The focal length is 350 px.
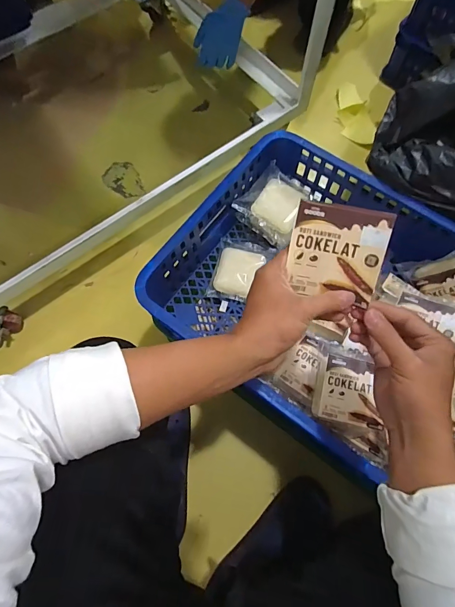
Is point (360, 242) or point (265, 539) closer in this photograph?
point (360, 242)

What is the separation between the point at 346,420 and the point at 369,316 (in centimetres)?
21.3

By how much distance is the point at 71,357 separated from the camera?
30.0 centimetres

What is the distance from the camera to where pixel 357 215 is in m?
0.330

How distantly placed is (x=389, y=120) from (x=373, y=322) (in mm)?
443

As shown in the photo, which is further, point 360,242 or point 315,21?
point 315,21

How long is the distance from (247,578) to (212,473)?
0.177 meters

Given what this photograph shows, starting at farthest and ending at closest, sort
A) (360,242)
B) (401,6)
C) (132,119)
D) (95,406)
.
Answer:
(401,6) → (132,119) → (360,242) → (95,406)

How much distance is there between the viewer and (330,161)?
63.2 centimetres

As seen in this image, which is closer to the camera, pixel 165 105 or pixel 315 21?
pixel 315 21

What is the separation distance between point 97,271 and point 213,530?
1.992 ft

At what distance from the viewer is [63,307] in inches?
32.28

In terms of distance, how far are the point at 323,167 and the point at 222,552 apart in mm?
733

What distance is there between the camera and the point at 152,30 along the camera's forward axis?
112.8cm

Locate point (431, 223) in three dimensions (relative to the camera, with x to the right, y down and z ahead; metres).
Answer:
(0.350, -0.136, 0.608)

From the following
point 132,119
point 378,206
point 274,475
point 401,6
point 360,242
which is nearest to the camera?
point 360,242

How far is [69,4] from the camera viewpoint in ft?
3.538

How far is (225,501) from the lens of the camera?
0.689m

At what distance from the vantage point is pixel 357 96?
3.344ft

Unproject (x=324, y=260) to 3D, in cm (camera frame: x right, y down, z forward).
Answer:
(9.5, -4.2, 34.8)

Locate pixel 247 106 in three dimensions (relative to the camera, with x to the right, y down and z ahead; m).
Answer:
(0.054, -0.542, 0.976)

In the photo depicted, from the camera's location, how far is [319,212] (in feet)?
1.105

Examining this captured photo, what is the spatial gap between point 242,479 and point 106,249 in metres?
0.597
